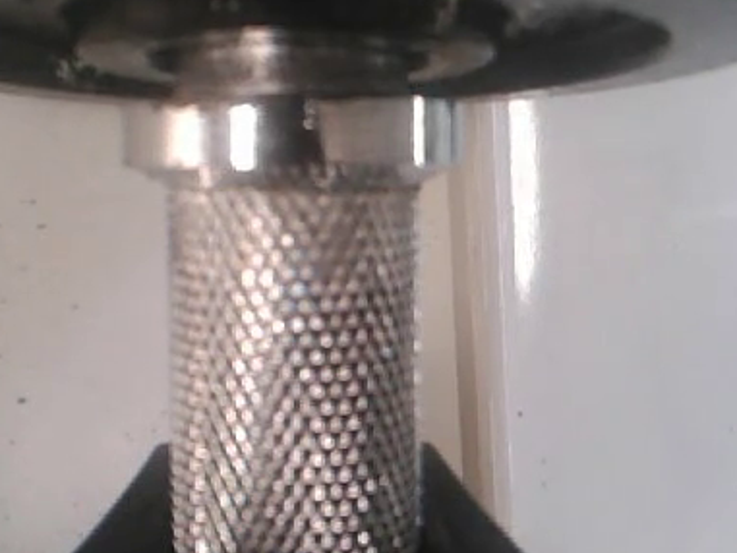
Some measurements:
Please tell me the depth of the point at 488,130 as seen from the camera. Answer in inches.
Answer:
8.5 in
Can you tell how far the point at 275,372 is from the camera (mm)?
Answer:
79 mm
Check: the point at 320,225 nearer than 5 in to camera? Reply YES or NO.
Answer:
YES
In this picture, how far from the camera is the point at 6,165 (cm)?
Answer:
12.9 cm
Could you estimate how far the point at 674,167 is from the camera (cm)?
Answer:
27.8 cm
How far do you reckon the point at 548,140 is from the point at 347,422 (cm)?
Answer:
16.5 cm
